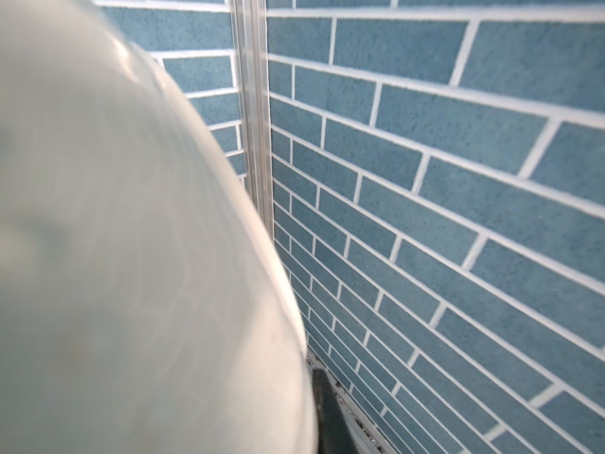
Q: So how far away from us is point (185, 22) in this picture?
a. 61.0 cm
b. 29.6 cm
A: b.
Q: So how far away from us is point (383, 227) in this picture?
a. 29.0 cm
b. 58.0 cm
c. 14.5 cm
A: a.
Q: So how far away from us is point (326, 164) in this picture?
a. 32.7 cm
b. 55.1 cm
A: a.
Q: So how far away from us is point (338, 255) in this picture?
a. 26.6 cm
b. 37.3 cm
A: b.
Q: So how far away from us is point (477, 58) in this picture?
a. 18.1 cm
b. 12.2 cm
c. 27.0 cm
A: a.
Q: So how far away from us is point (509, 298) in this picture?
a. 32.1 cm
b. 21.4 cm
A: b.
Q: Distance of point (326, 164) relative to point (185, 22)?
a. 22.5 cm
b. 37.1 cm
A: a.
